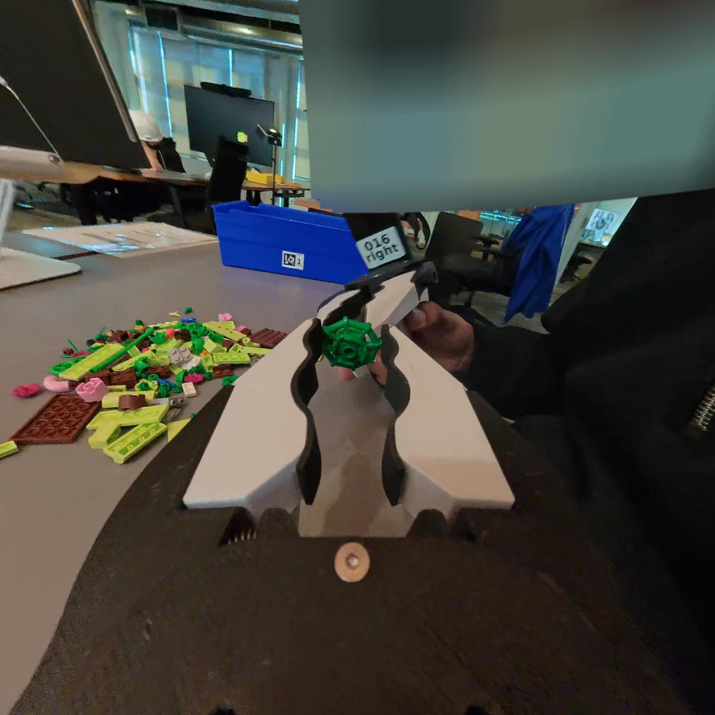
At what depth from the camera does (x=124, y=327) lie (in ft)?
1.073

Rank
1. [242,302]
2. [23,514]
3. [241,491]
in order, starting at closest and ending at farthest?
[241,491], [23,514], [242,302]

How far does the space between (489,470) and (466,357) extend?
26.7cm

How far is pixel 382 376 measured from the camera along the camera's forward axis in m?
0.278

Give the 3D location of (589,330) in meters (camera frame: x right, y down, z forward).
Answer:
(0.196, -0.023, 0.254)

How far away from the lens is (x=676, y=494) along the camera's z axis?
0.143 metres

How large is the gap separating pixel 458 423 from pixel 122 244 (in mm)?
731

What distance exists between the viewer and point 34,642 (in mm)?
118

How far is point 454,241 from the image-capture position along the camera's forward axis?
2.642 metres

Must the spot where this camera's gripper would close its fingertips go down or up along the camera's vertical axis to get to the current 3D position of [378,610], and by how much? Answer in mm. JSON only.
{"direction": "down", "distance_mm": 52}

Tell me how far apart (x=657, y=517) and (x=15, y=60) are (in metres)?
0.687

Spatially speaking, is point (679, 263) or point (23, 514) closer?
point (23, 514)

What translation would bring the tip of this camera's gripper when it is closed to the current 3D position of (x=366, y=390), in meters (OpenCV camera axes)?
(0.010, 0.048, 0.153)

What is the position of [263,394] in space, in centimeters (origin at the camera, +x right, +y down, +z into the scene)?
(-2.9, 1.1, 9.2)

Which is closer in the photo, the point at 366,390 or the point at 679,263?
the point at 679,263

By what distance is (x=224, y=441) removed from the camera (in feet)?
0.250

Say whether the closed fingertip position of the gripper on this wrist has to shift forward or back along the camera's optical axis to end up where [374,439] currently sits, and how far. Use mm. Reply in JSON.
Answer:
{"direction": "forward", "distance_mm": 94}

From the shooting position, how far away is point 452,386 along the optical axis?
0.096 meters

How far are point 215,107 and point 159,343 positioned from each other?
6.334 meters

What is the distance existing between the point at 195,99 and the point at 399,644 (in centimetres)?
673.9

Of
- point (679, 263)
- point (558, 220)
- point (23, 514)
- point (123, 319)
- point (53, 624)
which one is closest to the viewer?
point (53, 624)

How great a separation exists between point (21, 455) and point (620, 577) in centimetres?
33.4

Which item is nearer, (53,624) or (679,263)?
(53,624)

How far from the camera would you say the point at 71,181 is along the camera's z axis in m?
0.378

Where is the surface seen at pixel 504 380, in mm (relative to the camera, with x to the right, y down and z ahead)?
(158, 25, 322)

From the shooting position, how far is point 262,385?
0.095 metres

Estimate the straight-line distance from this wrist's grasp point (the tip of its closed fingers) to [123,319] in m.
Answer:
0.327
